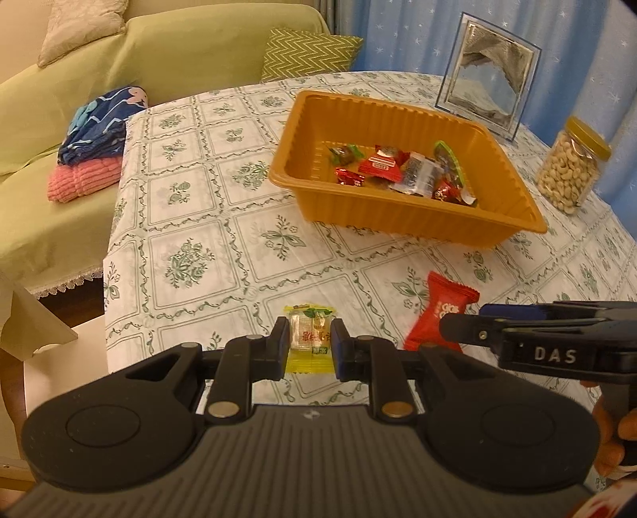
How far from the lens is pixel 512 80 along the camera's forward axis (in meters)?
0.396

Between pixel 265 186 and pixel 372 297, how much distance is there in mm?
168

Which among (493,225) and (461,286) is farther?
(493,225)

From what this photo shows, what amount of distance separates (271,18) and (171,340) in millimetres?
1370

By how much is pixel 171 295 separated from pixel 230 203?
117mm

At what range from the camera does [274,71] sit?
1018mm

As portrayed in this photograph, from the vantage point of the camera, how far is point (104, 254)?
89.8 centimetres

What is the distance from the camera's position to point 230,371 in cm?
7.7

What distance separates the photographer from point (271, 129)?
39.8 centimetres

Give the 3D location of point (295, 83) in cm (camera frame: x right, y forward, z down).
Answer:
(-3.2, 52.4, -33.4)

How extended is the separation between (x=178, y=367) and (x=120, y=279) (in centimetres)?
20.4

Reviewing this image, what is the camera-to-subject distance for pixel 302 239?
0.899ft

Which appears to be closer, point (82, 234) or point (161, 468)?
point (161, 468)

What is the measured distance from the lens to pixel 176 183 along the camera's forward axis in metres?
0.314

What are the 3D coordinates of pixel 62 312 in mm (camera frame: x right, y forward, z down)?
(-1031, 888, 250)

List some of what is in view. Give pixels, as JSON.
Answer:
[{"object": "orange tray", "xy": [397, 211]}, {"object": "bench", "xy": [63, 355]}, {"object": "cashew jar", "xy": [570, 165]}, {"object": "sofa", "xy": [52, 222]}]

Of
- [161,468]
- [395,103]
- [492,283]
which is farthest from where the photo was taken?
[395,103]

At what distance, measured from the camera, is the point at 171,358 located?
0.272 ft
